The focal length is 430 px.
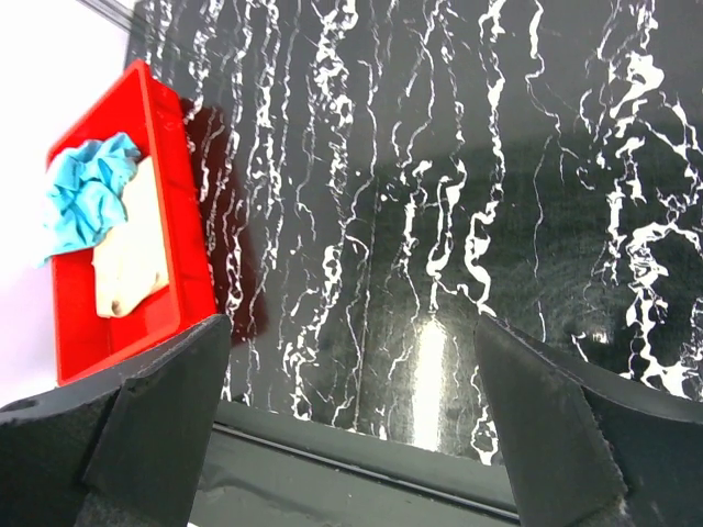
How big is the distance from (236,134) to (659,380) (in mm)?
578

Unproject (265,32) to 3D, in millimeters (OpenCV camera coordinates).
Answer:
(-133, -346, 626)

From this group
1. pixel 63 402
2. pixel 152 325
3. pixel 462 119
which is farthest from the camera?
pixel 152 325

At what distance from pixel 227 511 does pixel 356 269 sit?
1.122 ft

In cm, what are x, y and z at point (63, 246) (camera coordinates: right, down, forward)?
(-47.6, -3.5, 69.1)

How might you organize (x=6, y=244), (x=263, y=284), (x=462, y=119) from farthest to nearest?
(x=6, y=244), (x=263, y=284), (x=462, y=119)

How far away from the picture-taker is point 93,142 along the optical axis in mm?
727

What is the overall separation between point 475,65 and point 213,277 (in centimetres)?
42.6

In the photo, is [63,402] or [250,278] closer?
[63,402]

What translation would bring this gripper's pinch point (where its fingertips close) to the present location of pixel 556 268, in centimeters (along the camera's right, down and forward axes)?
(17.9, -1.9, 22.9)

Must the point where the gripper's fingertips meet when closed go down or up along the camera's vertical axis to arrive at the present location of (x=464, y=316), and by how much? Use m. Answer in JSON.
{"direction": "down", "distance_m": 0.027}

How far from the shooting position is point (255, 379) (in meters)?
0.540

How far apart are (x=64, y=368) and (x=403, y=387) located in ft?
1.726

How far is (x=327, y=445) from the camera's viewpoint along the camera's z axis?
474 mm

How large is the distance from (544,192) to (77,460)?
40.3cm

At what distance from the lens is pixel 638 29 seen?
0.370m

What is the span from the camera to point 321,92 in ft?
1.809

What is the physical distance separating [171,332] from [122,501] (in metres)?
0.475

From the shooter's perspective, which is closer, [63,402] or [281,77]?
[63,402]

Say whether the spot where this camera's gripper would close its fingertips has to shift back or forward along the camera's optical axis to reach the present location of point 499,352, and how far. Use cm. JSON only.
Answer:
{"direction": "back", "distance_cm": 2.3}

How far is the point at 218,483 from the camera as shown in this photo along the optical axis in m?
0.543

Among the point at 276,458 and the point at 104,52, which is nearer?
the point at 276,458

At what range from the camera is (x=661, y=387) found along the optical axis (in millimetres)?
327

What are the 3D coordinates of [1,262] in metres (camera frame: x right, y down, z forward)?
(-0.590, -0.009, 0.707)

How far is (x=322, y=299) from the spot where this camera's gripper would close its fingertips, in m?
0.357

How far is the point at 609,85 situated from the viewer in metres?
0.376

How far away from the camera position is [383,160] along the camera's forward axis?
0.487m
